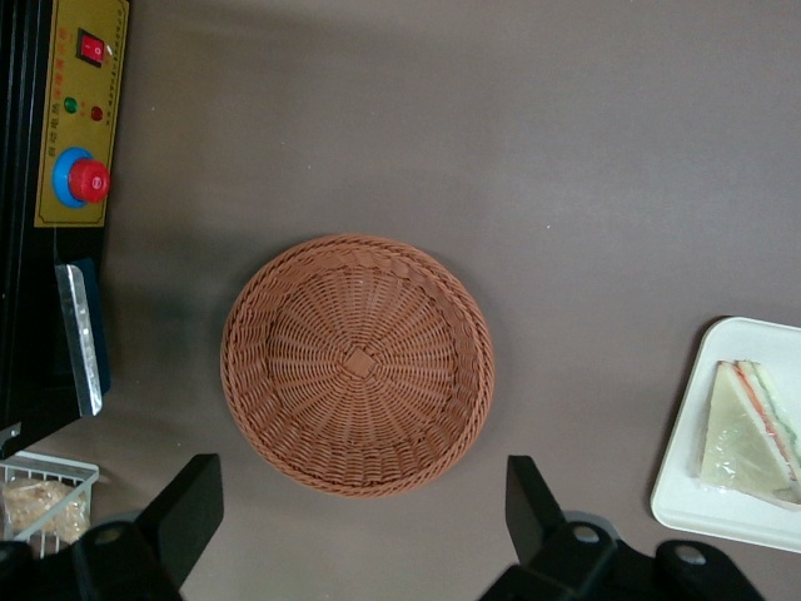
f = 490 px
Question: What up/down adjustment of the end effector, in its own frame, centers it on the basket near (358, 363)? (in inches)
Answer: You'd move 3.0 inches down.

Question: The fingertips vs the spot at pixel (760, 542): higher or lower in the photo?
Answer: In the photo, the fingertips appear higher than the spot at pixel (760, 542).

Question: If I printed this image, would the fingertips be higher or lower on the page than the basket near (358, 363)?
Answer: In the image, the fingertips appear lower than the basket near (358, 363).

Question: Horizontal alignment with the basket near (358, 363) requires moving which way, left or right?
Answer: That's left.

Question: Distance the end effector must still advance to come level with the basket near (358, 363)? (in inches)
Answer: Looks like 15.2 inches.

